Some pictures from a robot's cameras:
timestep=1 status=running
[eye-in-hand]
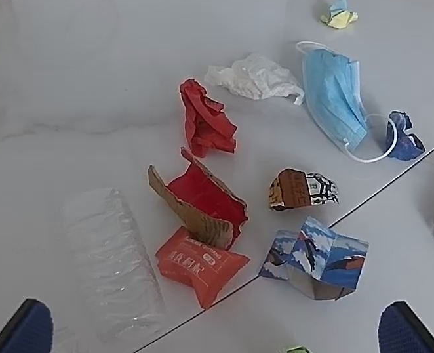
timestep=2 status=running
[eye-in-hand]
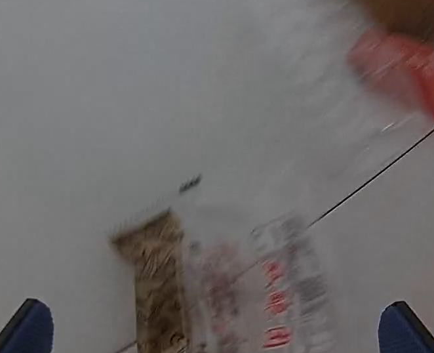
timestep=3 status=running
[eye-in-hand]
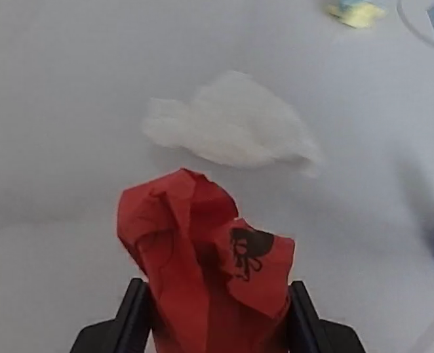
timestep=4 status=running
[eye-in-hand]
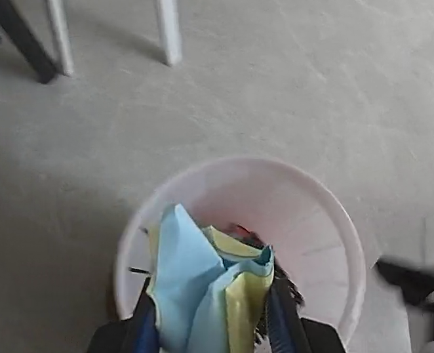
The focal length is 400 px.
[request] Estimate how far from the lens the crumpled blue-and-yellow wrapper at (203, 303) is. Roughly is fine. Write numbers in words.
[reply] Ten centimetres.
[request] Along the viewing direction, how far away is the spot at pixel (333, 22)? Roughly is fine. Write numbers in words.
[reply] One hundred thirteen centimetres.
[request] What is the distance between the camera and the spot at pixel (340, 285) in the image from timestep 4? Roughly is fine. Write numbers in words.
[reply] Forty-three centimetres.
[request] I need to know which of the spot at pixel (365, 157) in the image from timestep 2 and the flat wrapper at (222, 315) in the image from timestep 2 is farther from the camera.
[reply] The spot at pixel (365, 157) in the image from timestep 2.
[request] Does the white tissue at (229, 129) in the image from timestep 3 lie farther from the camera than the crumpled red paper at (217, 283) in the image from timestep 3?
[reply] Yes.
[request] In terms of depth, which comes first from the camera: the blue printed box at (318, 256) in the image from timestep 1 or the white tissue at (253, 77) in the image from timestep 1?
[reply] The blue printed box.
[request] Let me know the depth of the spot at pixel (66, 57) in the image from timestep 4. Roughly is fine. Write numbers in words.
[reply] Ninety-two centimetres.
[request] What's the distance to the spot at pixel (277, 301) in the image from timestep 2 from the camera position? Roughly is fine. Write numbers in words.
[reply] Eighteen centimetres.
